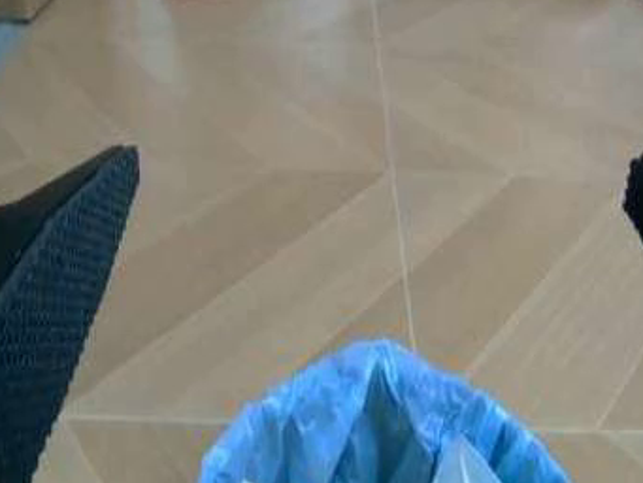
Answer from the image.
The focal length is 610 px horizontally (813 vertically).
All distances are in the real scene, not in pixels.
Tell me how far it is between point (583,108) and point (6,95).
111.3 cm.
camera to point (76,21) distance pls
138.6 cm.
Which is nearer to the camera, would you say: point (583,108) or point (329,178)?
Point (329,178).
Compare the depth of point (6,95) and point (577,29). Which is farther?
Point (577,29).
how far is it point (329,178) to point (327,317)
25.1 cm.
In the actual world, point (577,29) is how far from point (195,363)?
111.8 cm.
